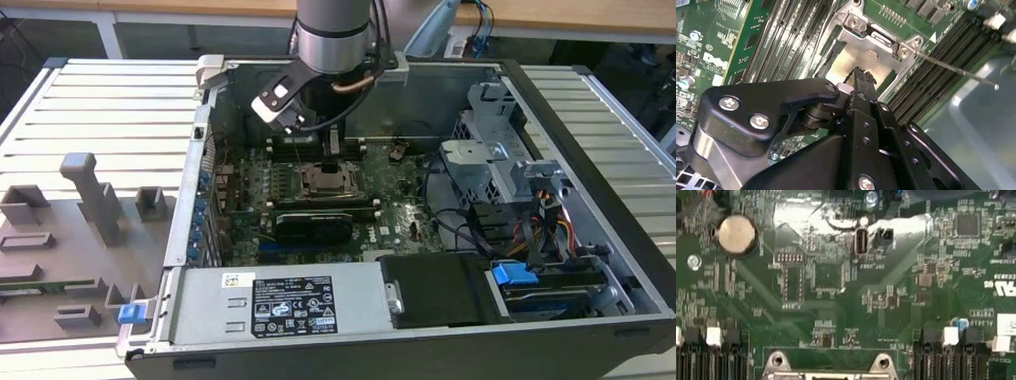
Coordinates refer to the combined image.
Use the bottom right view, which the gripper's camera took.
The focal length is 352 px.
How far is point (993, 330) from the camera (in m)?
0.184
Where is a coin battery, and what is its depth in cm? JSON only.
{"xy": [737, 234], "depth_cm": 18.3}
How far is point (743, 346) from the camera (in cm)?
18.6
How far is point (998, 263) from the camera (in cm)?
18.5
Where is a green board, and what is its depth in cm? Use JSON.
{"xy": [828, 282], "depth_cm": 18.7}
